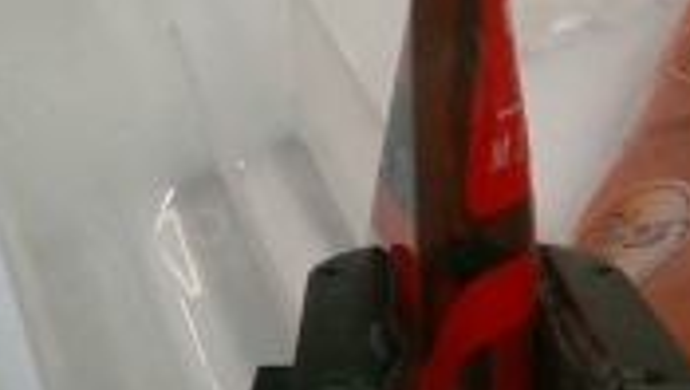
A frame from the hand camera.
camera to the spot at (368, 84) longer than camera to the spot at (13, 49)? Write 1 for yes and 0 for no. 1
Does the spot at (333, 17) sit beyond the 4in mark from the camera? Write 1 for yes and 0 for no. 1
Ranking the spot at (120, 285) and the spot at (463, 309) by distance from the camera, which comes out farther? spot at (120, 285)
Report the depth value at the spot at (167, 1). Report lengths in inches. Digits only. 7.7
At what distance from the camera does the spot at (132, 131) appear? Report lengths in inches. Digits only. 8.7
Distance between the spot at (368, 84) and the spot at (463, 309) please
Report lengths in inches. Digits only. 6.5
